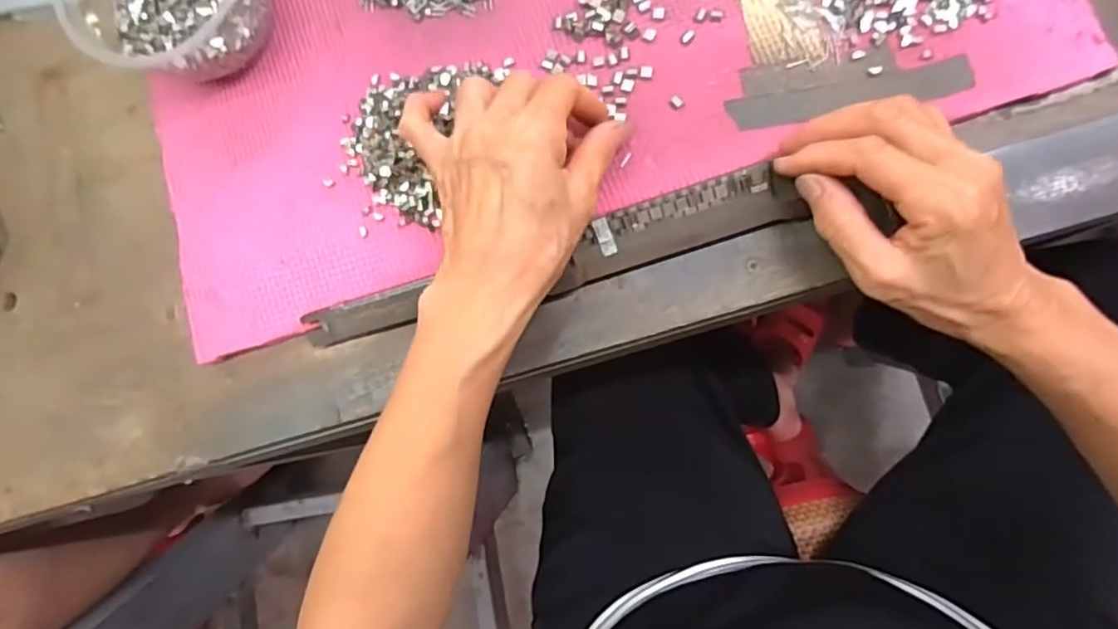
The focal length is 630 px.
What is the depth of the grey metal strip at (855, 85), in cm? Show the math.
Opposite edges: (725, 104), (971, 66)
Actual size ≈ 13.4 cm
Size in pixels = sqrt((971 - 725)^2 + (104 - 66)^2) = 249 px
Depth = focal length * actual size / size in pixels = 630 * 13.4 / 249 = 33.9 cm
